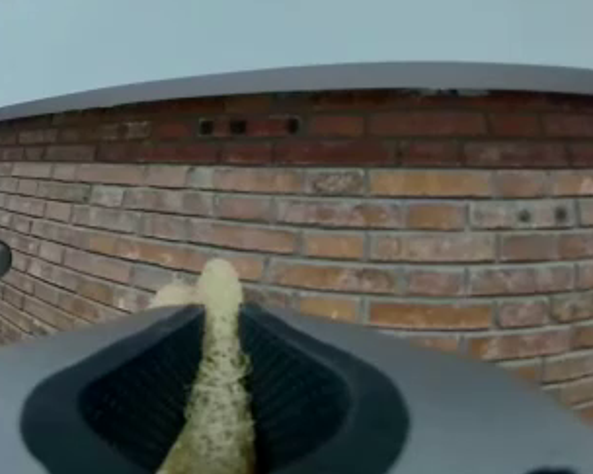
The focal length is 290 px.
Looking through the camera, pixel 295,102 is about 56.1 cm away.
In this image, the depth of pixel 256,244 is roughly 57.3 cm.
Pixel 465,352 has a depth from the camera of 53.0 cm.
